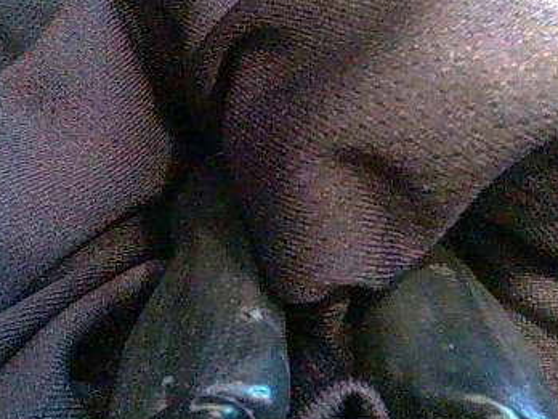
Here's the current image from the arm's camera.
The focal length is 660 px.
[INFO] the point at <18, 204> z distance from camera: 8.0 cm
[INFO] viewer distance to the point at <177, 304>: 6.8 cm
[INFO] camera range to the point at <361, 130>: 6.2 cm
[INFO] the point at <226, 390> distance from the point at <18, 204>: 3.9 cm
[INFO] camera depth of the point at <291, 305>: 7.1 cm
